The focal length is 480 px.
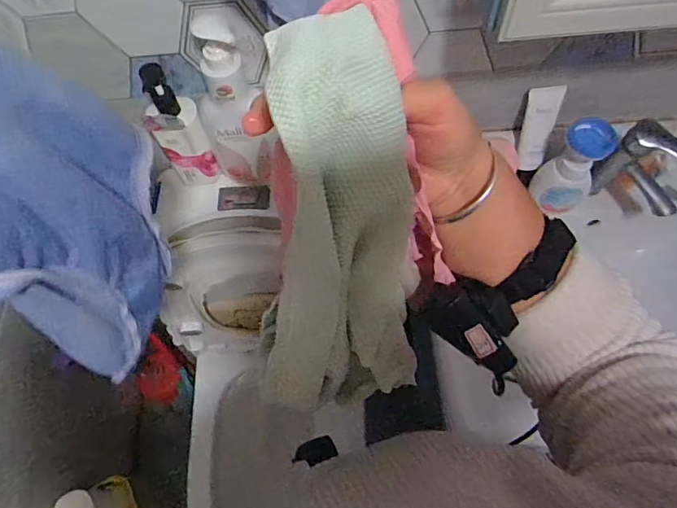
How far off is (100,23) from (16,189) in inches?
16.40

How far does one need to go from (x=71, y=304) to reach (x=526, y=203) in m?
0.32

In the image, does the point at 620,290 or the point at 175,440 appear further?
the point at 175,440

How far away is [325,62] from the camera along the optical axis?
193 mm

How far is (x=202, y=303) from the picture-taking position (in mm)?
796

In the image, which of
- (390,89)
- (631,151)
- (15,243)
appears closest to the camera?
(390,89)

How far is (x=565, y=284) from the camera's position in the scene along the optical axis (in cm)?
32.2

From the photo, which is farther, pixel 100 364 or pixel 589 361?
pixel 100 364

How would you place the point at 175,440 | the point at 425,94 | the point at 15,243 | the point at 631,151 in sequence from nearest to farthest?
the point at 425,94 < the point at 15,243 < the point at 631,151 < the point at 175,440

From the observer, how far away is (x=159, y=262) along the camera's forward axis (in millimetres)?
405

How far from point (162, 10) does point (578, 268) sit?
53.7cm

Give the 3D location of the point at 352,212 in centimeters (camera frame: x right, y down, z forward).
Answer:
(0.7, -2.1, 23.6)

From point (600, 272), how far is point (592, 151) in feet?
1.36

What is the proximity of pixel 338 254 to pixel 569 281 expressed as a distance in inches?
7.00

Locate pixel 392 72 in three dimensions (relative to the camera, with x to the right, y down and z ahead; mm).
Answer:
(24, -80, 207)

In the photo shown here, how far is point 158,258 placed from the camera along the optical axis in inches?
15.50

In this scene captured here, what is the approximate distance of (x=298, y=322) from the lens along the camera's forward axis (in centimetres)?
26.4

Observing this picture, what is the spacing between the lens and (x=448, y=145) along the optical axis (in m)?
0.27

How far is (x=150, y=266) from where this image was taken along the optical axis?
0.39 m

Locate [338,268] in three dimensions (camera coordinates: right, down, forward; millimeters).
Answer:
(0, 6, 238)

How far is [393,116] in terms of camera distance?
207 millimetres

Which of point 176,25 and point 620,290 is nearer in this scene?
point 620,290

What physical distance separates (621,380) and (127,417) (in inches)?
49.89
